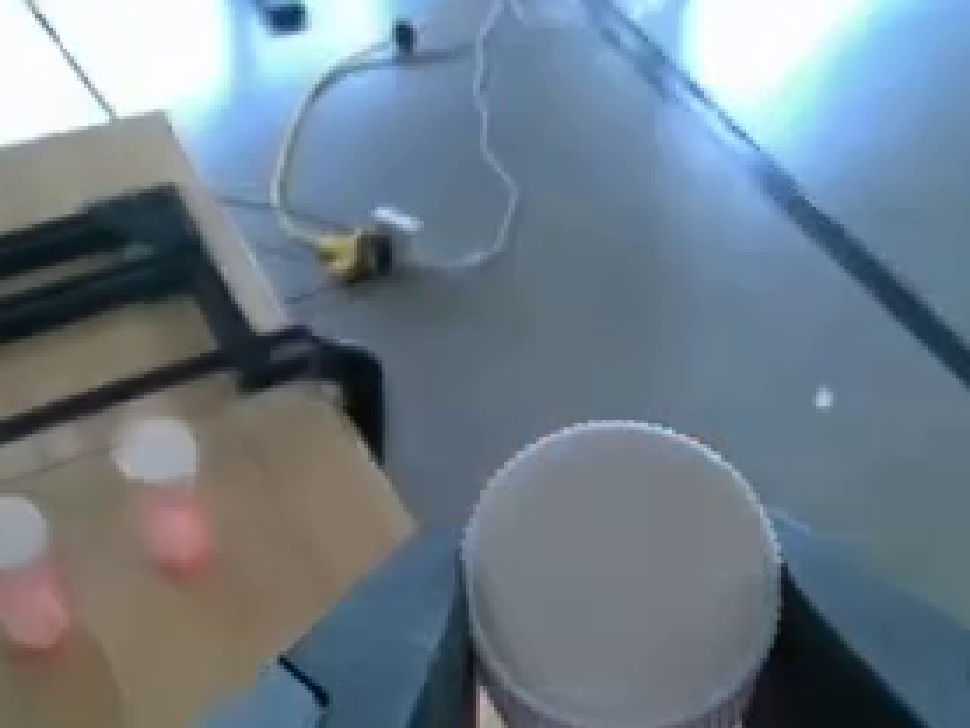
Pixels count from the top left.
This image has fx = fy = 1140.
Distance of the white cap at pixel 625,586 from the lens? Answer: about 90mm
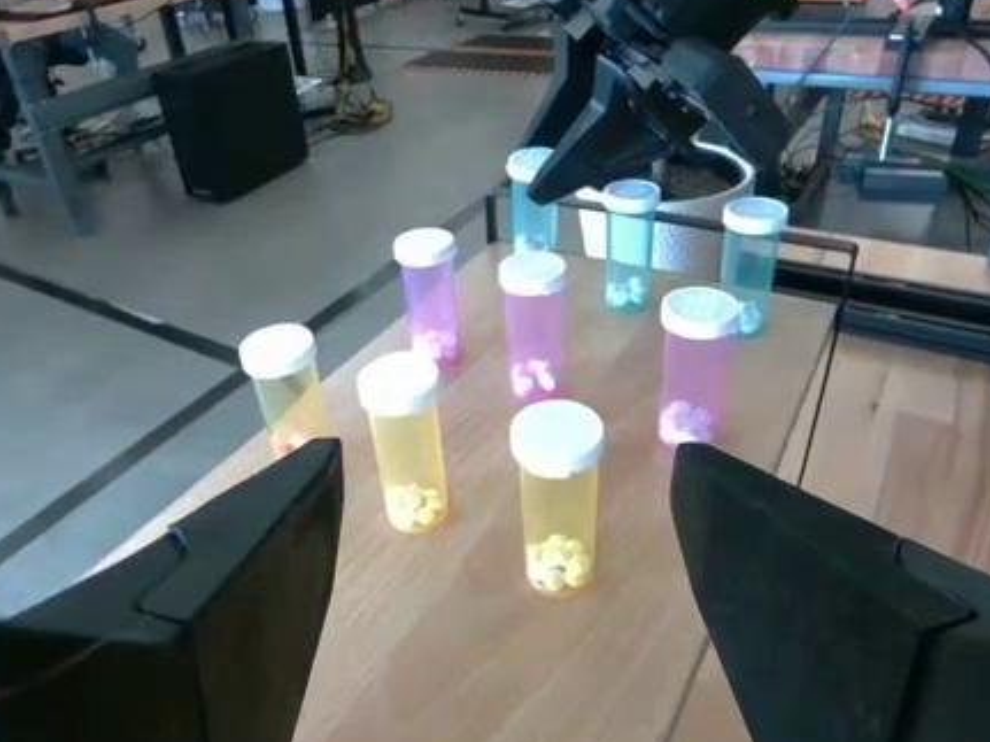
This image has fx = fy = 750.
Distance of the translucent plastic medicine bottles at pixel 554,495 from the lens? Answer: about 217mm
